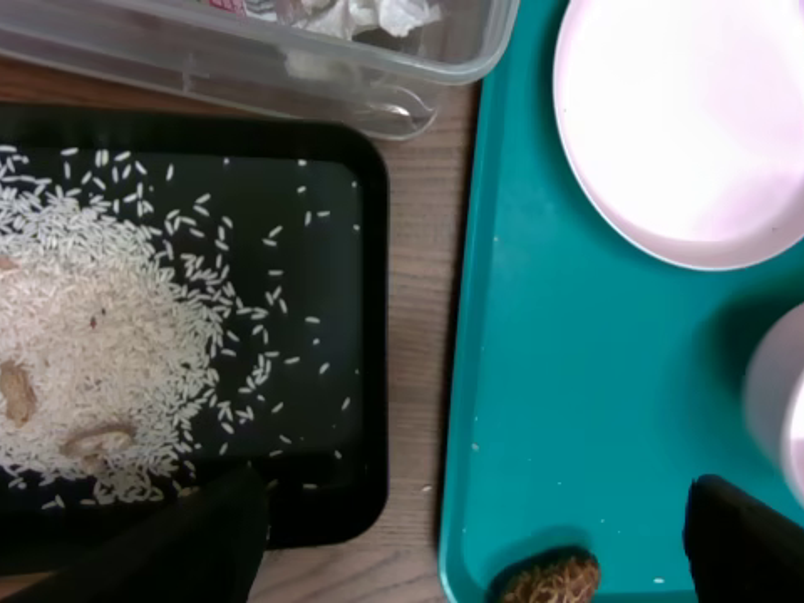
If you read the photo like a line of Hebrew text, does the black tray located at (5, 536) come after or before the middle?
after
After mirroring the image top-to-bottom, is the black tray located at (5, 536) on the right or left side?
left
